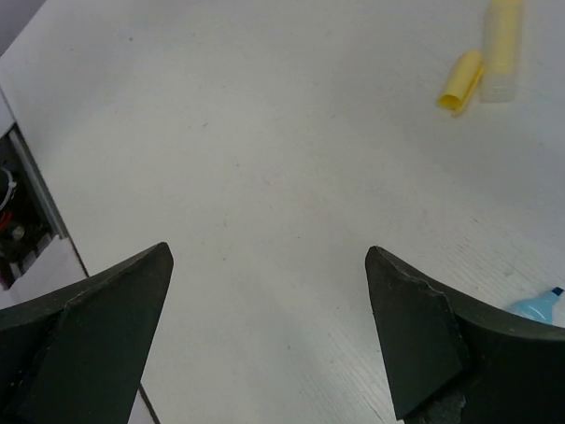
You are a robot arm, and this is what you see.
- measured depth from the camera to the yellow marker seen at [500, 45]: 26.4 cm
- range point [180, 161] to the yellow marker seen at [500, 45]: 29.7 cm
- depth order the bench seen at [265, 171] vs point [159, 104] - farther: point [159, 104]
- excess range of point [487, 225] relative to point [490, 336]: 18.7 cm
